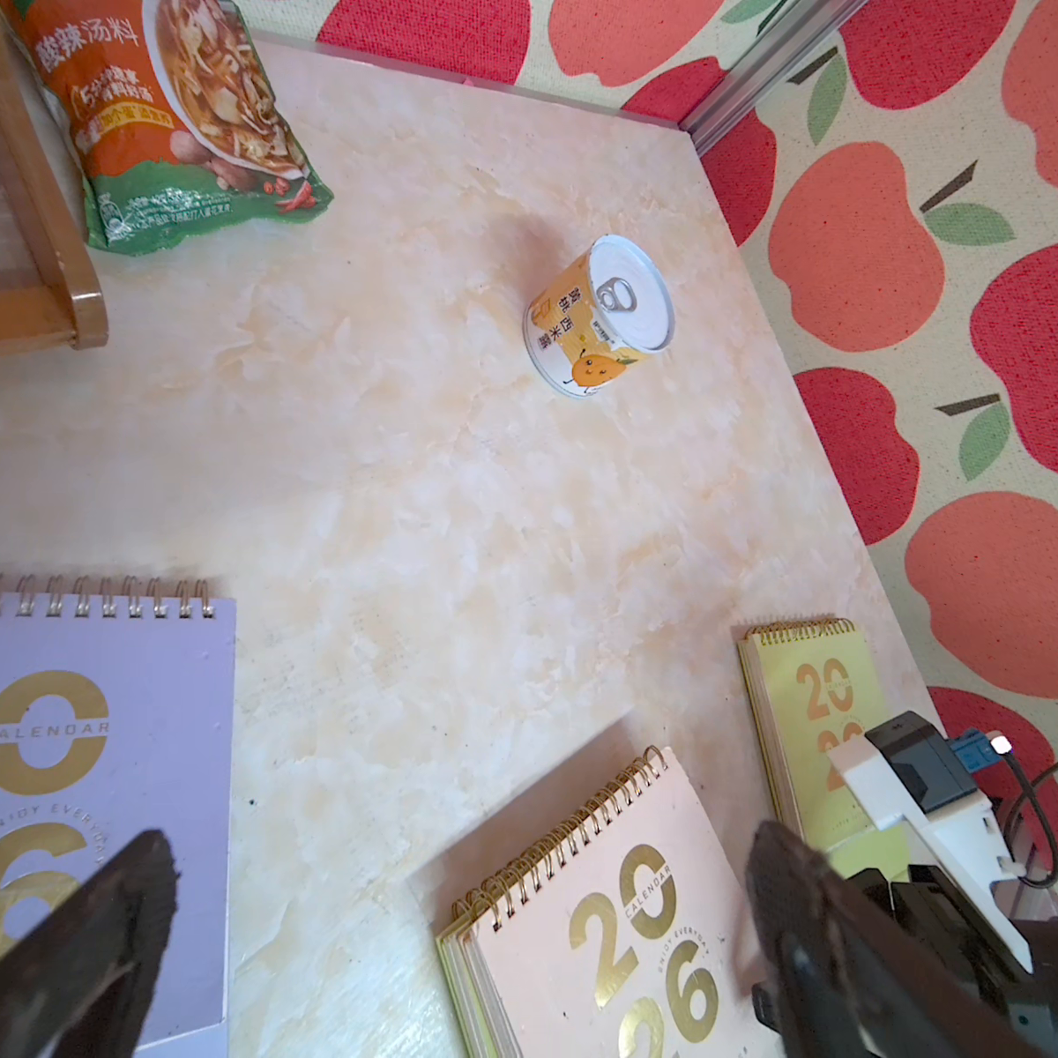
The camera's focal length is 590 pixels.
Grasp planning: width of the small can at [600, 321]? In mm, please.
approx. 95 mm
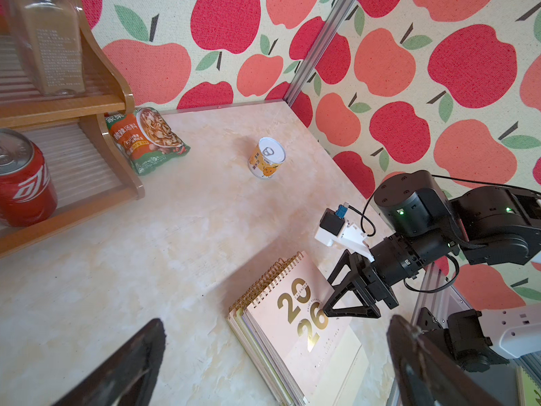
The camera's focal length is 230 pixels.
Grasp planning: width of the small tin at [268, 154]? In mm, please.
approx. 68 mm
